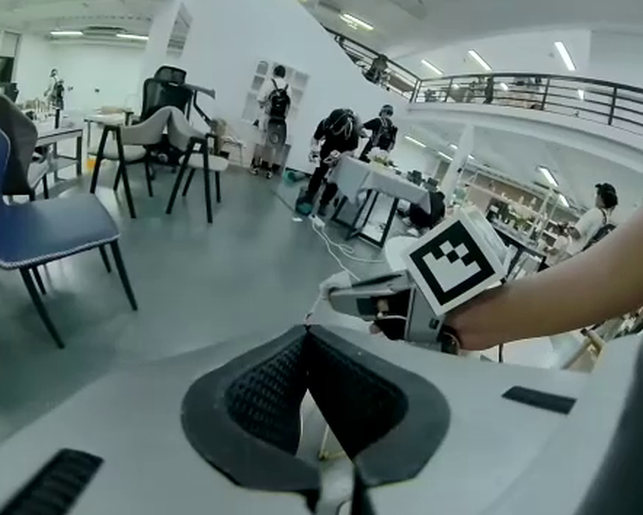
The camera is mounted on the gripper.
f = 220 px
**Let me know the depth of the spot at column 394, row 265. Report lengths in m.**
~0.49 m

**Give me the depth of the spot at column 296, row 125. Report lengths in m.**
~3.67 m

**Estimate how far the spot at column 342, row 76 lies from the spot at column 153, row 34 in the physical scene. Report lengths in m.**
~3.41 m

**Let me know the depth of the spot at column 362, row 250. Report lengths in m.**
~2.23 m

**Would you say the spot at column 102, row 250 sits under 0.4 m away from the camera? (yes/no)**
no

